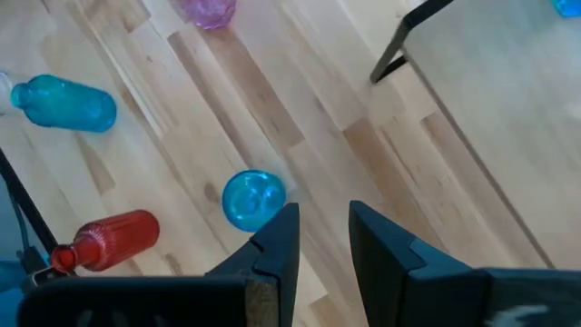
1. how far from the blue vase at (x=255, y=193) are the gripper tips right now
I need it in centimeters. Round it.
approx. 21 cm
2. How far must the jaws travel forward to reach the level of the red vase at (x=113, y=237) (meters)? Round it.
approx. 0.19 m
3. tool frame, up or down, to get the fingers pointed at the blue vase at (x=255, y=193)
down
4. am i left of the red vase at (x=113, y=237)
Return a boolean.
false
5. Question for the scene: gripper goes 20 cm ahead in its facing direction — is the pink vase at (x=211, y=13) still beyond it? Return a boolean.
true
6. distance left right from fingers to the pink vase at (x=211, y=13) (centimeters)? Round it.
left 12 cm
